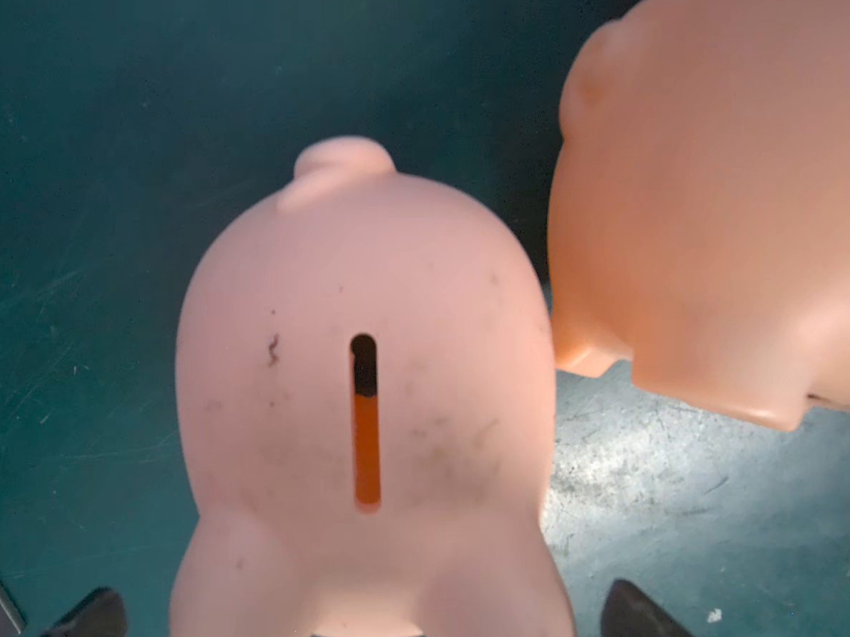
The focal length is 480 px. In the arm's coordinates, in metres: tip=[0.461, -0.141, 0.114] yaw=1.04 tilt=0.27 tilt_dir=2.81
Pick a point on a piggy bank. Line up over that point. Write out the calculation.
Piggy bank: at (368, 365)
Going straight down, the gripper lands at: (361, 559)
Offset right in the image ≈ 0.002 m
Offset up in the image ≈ 0.036 m
Image right, in the arm's axes = (cos(yaw), sin(yaw)) = (cos(1.04), sin(1.04)) = (0.506, 0.862)
Image up, in the arm's axes = (-sin(yaw), cos(yaw)) = (-0.862, 0.506)
Move = offset right × image right + offset up × image up = 0.002 × (0.506, 0.862) + 0.036 × (-0.862, 0.506) = (-0.030, 0.020) m
Goal = tip + move = (0.461, -0.141) + (-0.030, 0.020) = (0.431, -0.121) m
Length of the move = √((-0.030)² + 0.020²) = 0.036 m
Lined up before the move (within 0.02 m)? 0.036 ≥ 0.02, so no
